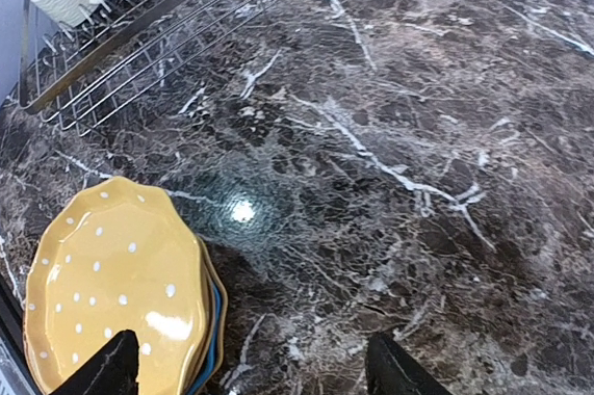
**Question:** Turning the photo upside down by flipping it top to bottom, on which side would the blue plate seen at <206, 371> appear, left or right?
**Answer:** left

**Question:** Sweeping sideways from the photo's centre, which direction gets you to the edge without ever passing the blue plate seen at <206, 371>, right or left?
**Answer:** right

